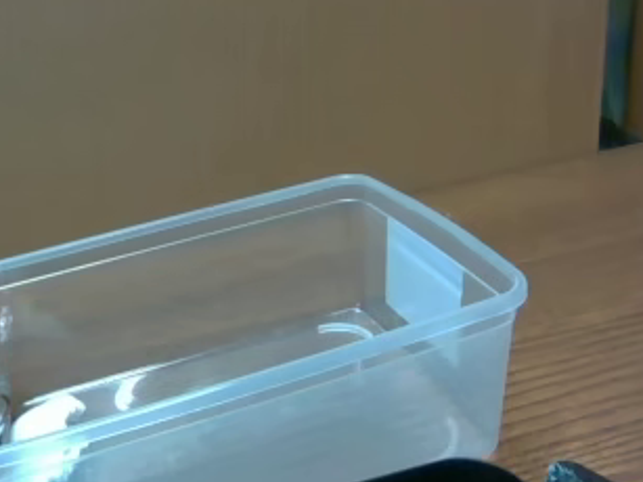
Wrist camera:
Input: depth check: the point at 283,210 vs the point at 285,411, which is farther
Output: point at 283,210
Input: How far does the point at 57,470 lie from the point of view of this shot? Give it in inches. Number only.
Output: 9.8
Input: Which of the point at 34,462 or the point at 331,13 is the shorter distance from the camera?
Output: point at 34,462
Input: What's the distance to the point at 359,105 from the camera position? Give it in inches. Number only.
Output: 24.8
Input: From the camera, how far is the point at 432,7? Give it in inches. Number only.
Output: 24.3
